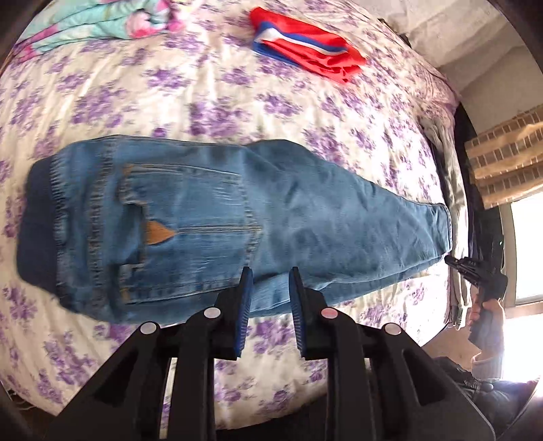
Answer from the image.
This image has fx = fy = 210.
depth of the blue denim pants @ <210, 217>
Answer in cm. 17.0 centimetres
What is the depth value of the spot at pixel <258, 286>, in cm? 17.9 centimetres
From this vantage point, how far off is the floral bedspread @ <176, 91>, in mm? 191 millimetres
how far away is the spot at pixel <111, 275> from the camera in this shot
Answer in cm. 12.0 centimetres
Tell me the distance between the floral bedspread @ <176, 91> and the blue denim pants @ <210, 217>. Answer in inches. 6.4 inches
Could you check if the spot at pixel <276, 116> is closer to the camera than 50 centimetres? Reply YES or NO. YES
